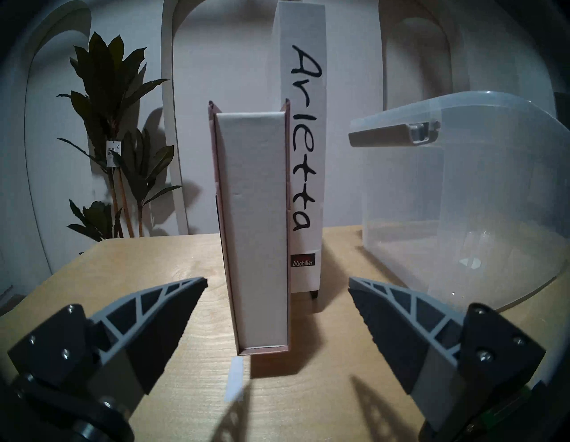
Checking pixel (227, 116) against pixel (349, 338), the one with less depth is pixel (227, 116).
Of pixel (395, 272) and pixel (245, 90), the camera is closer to pixel (395, 272).
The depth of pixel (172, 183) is 123.5 centimetres.
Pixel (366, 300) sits 9.6 centimetres from the camera.
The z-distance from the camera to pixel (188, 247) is 43.1 centimetres.
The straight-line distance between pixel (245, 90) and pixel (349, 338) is 147.1 centimetres.
